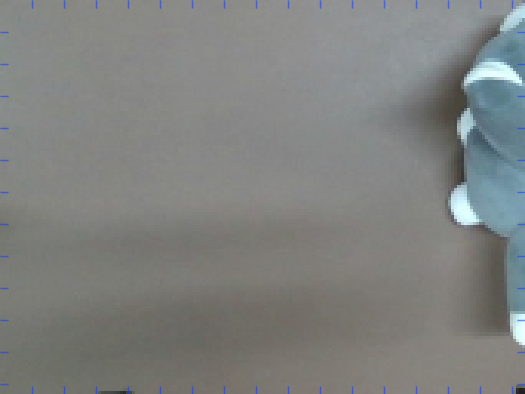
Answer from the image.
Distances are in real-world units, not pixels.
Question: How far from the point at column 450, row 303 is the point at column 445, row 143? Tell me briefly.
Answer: Approximately 0.152 m.

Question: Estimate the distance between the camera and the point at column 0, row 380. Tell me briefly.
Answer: 0.665 m, roughly.

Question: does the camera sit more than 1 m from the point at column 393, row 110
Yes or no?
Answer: no

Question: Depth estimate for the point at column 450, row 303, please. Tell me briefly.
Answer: 0.598 m.

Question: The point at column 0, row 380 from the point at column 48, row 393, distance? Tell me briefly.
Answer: The distance is about 0.046 m.

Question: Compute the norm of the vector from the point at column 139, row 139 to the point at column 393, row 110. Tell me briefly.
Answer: Best guess: 0.234 m.

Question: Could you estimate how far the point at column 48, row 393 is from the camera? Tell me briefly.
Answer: Estimated at 0.660 m.

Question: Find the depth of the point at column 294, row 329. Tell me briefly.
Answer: I'd estimate 0.621 m.

